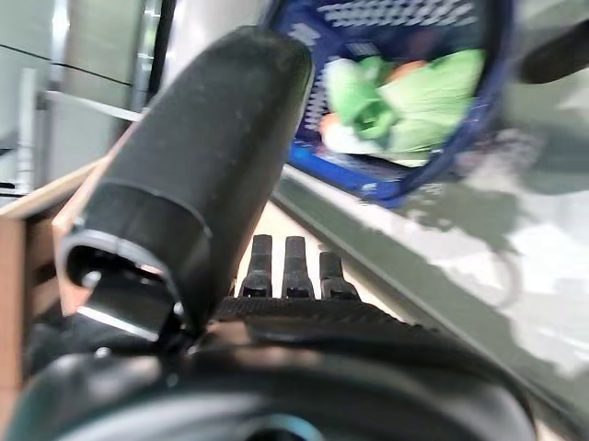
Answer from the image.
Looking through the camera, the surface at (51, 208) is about 66 centimeters away.
